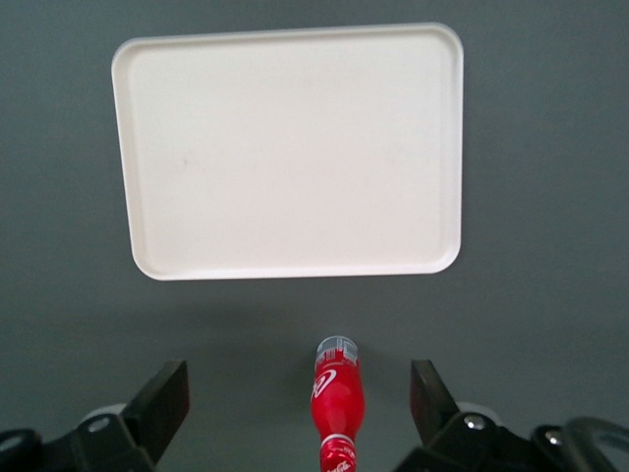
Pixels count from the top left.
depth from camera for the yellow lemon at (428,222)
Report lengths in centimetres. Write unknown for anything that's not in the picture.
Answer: unknown
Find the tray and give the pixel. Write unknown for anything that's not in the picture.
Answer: (291,147)
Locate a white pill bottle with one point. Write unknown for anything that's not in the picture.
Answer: unknown
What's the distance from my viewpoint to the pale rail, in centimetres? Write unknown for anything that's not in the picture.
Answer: unknown
